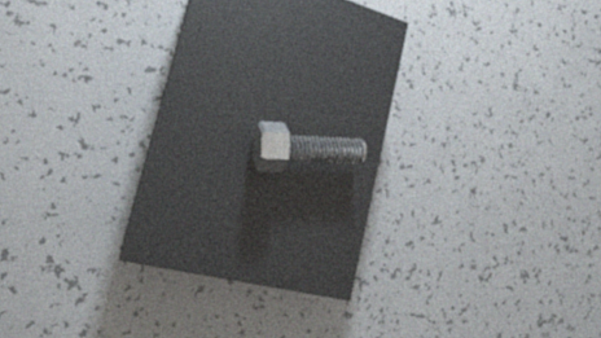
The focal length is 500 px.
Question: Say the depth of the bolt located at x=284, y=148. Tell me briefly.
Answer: Roughly 0.345 m.

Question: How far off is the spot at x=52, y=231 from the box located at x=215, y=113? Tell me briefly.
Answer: ~0.158 m

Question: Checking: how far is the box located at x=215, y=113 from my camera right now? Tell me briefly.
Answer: Maybe 0.362 m.

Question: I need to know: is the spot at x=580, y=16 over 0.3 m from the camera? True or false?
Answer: true

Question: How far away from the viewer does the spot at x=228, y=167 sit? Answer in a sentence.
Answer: It's roughly 0.364 m from the lens.

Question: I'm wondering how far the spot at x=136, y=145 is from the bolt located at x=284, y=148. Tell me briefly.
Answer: About 0.137 m.

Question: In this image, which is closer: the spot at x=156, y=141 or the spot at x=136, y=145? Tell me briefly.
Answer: The spot at x=156, y=141, by the look of it.

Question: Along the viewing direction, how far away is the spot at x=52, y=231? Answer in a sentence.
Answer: The spot at x=52, y=231 sits about 0.388 m away.

